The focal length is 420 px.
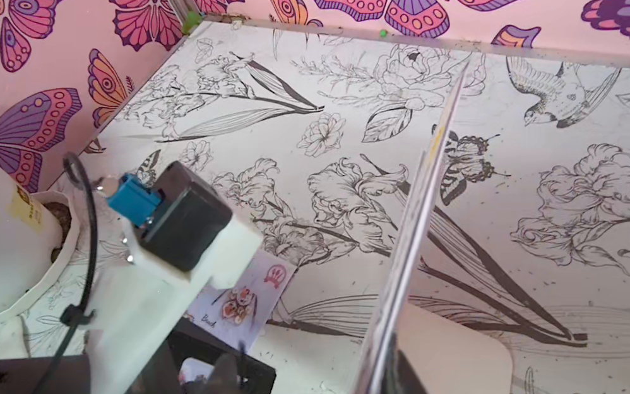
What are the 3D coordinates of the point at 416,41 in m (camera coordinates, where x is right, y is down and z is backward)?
(0.139, -0.202, -0.567)

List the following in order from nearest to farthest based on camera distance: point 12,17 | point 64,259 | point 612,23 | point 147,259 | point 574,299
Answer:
point 147,259, point 574,299, point 612,23, point 64,259, point 12,17

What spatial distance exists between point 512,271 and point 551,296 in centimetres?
3.2

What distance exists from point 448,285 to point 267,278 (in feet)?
0.554

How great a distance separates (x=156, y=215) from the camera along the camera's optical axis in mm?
169

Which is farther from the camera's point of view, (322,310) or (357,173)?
(357,173)

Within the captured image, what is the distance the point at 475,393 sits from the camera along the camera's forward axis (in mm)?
330

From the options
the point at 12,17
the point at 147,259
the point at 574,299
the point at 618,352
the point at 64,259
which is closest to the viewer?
the point at 147,259

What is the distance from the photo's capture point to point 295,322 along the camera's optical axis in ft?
1.316

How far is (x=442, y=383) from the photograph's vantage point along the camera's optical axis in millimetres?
340

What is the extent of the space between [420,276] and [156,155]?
386mm

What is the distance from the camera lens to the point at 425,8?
0.544 meters

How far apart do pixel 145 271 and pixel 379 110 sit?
1.266 feet

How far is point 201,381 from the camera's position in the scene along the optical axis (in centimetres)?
20.4

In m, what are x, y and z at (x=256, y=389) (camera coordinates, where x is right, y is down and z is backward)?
(-0.034, 0.101, -0.261)

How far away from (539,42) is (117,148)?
585 millimetres

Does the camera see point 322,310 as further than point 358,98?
No

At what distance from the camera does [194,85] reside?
2.128 feet

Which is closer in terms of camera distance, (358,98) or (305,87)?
(358,98)

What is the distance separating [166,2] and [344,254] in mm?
621

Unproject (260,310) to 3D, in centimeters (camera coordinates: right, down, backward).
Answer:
(-5.2, 9.6, -41.6)

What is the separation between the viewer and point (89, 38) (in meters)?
0.679

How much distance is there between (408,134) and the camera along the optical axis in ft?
1.561
